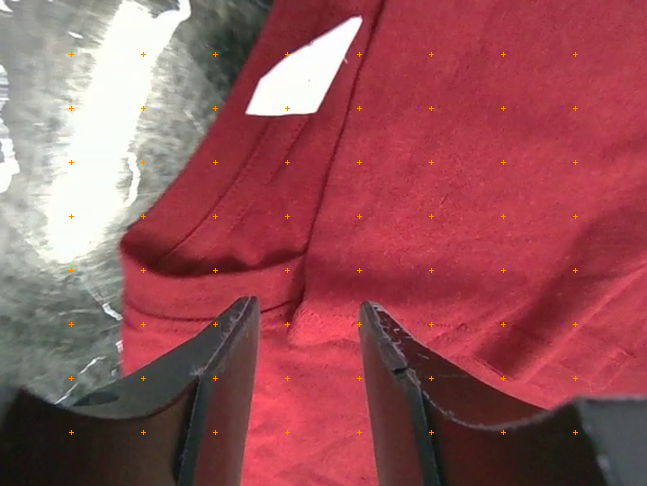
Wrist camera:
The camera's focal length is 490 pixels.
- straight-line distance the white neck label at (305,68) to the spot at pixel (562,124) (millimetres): 95
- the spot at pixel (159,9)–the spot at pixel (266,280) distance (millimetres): 95
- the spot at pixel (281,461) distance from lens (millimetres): 240
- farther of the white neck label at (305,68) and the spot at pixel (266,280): spot at pixel (266,280)
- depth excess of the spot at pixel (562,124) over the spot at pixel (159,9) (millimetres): 35
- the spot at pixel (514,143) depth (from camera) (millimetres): 175
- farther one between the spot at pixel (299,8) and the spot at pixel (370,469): spot at pixel (370,469)
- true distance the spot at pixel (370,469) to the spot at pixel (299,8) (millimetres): 219
